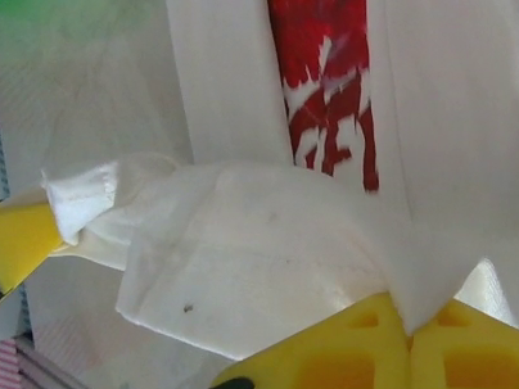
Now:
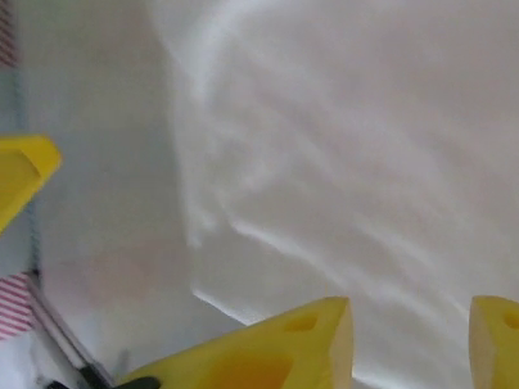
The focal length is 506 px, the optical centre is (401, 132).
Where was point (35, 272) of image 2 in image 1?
[26, 335]
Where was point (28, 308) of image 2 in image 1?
[19, 374]
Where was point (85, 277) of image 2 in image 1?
[81, 307]
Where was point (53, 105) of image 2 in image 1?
[39, 148]
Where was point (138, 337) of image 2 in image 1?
[139, 341]
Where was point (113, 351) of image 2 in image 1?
[115, 370]
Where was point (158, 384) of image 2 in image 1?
on the gripper
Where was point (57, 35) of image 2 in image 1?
[39, 79]
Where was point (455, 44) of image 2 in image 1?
out of view
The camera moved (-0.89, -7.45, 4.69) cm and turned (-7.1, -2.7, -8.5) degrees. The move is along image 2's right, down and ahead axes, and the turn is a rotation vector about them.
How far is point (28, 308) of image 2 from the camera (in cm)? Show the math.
In image 1: (19, 374)
Lens distortion: small
Without the rotation = (19, 374) rotated by (7.1, 2.7, 8.5) degrees = (45, 243)
Disparity in y = 243 - 308 = -65 px
Pixels from centre = 243 - 132 = 111 px
Depth = (focal length × move down - pixels from centre × move ahead) / disparity = (506 × (-7.45) - 111 × 4.69) / (-65) = (-3769.7 - 520.59) / (-65) = -4290.29 / (-65) = 66.0 cm
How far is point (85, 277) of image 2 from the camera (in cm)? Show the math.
In image 1: (81, 307)
Lens distortion: small
Without the rotation = (81, 307) rotated by (7.1, 2.7, 8.5) degrees = (105, 192)
Disparity in y = 192 - 277 = -85 px
Pixels from centre = 192 - 132 = 60 px
Depth = (focal length × move down - pixels from centre × move ahead) / disparity = (506 × (-7.45) - 60 × 4.69) / (-85) = (-3769.7 - 281.4) / (-85) = -4051.1 / (-85) = 47.7 cm
